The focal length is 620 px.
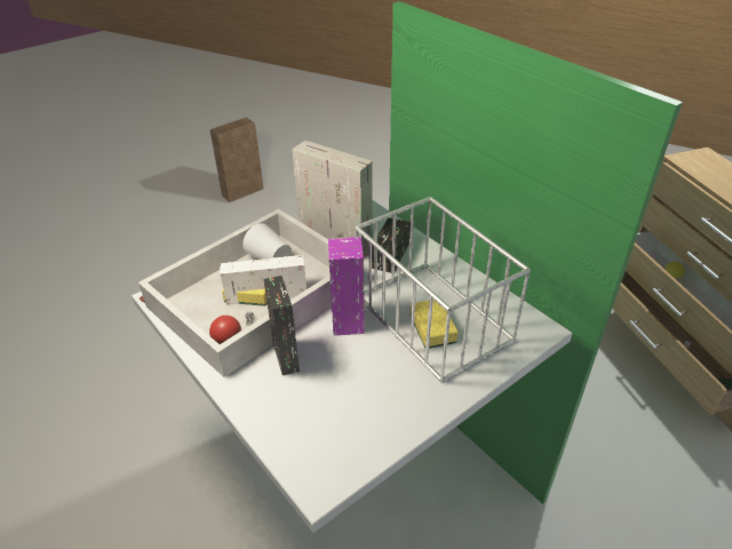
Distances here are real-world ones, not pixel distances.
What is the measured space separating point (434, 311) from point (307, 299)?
0.277m

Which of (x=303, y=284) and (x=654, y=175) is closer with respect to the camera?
(x=654, y=175)

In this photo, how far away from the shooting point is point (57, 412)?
7.276 ft

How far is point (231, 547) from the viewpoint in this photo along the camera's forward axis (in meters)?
1.838

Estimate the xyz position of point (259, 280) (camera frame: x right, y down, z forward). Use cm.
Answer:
(-23.9, 1.4, 139.4)

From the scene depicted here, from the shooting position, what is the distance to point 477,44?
137.7 centimetres

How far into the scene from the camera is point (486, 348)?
132.2cm

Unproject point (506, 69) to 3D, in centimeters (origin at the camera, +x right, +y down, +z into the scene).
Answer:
(30.2, -44.3, 134.4)

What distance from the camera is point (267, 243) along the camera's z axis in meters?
1.482

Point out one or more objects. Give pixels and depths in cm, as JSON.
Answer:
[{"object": "sponge", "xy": [436, 324], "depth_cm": 132.7}, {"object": "box", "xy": [387, 243], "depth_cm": 149.1}]

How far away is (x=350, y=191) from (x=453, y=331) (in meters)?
0.399

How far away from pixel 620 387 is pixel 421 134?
128.0 centimetres

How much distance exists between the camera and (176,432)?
2.148 metres

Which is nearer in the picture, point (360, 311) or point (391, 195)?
point (360, 311)

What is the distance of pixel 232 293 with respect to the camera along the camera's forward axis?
140.5cm

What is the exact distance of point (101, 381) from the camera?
2325 millimetres

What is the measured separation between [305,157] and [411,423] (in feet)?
2.159
